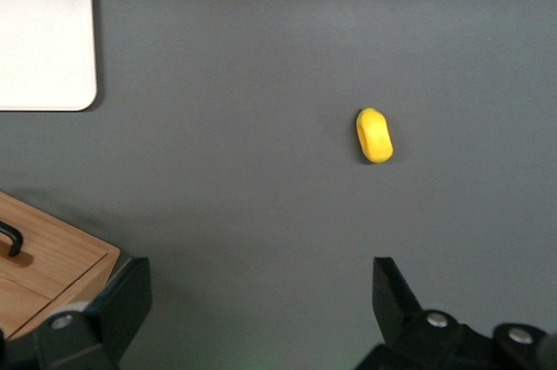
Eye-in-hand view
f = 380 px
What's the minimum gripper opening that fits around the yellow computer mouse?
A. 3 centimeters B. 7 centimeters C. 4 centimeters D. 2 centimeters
C
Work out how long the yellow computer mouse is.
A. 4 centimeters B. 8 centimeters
B
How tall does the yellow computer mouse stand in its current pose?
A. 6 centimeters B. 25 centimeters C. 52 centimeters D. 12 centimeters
A
